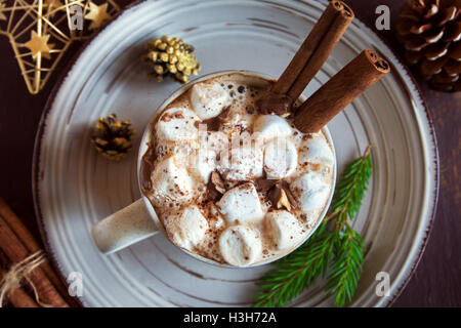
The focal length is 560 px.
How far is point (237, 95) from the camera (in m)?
0.270
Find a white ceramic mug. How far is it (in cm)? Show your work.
Pixel: (142, 208)
Opposite edges: (95, 241), (302, 99)
Apparent size = sqrt((302 - 95)^2 + (241 - 99)^2) = 251 px
True size ≈ 12.3 cm
Depth = focal length * true size / apparent size = 560 * 12.3 / 251 = 27.4 cm
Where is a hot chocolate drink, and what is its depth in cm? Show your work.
Pixel: (234, 173)
Opposite edges: (164, 110), (305, 235)
Apparent size = sqrt((305 - 164)^2 + (235 - 110)^2) = 188 px
True size ≈ 8.8 cm
Depth = focal length * true size / apparent size = 560 * 8.8 / 188 = 26.2 cm
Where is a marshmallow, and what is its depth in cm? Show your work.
Pixel: (170, 182)
Opposite edges: (170, 155), (170, 202)
Apparent size = 202 - 155 = 47 px
True size ≈ 2.2 cm
Depth = focal length * true size / apparent size = 560 * 2.2 / 47 = 26.2 cm
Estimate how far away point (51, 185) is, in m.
0.319
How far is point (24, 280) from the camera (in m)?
0.323
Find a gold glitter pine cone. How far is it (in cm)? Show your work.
Pixel: (172, 58)
Opposite edges: (145, 44), (198, 73)
Apparent size = sqrt((198 - 145)^2 + (73 - 44)^2) = 60 px
True size ≈ 3.3 cm
Depth = focal length * true size / apparent size = 560 * 3.3 / 60 = 30.8 cm
